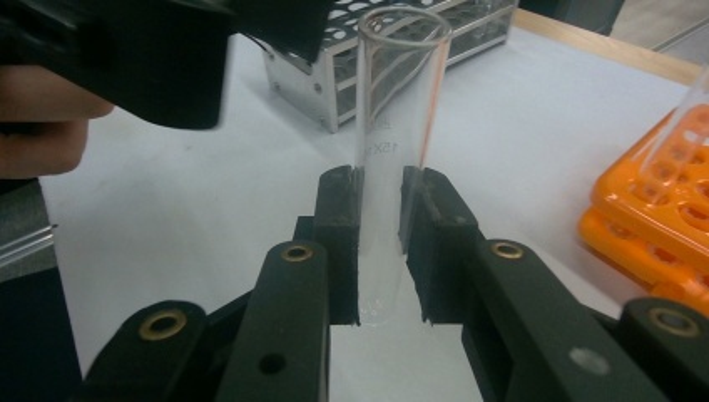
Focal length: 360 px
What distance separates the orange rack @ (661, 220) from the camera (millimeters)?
About 170mm
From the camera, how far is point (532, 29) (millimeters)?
About 470mm
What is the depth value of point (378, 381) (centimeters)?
About 17.2cm
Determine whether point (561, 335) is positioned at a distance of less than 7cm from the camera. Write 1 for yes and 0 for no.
1
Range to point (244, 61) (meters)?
About 0.395m
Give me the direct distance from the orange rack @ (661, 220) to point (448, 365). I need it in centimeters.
About 12.2cm
